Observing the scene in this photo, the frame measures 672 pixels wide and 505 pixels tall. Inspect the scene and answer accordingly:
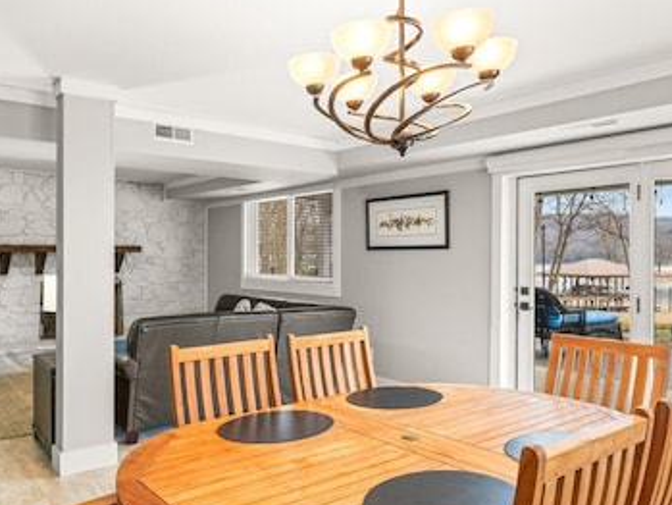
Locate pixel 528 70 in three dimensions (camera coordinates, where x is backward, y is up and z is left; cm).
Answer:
(-334, 98, -100)

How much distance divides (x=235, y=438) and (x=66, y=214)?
2.03m

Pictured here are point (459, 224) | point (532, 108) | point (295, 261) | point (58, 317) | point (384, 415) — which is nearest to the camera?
point (384, 415)

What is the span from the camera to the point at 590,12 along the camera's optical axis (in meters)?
2.62

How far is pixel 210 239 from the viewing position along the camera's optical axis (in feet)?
24.7

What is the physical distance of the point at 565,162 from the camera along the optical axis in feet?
13.8

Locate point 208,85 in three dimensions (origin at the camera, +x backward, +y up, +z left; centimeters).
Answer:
(-340, 100, 78)

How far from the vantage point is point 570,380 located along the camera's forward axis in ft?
9.15

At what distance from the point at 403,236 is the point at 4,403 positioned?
3731mm

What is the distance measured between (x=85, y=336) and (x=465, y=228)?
302cm

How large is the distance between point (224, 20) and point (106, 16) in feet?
1.67

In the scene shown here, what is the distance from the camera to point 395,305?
5.27 m

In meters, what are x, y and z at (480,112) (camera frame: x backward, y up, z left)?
(-4.02, 0.92, -0.92)

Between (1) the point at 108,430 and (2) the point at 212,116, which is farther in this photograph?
(2) the point at 212,116

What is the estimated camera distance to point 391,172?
17.2 ft

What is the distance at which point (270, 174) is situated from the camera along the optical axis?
5.06 m

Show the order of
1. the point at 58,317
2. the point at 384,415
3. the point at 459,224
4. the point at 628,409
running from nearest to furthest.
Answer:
the point at 384,415 → the point at 628,409 → the point at 58,317 → the point at 459,224

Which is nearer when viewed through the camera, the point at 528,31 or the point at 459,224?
the point at 528,31

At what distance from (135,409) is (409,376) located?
96.0 inches

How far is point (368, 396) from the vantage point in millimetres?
2370

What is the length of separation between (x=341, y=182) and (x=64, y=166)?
302 centimetres

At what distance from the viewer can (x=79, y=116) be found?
322 centimetres

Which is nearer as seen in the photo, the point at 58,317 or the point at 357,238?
the point at 58,317
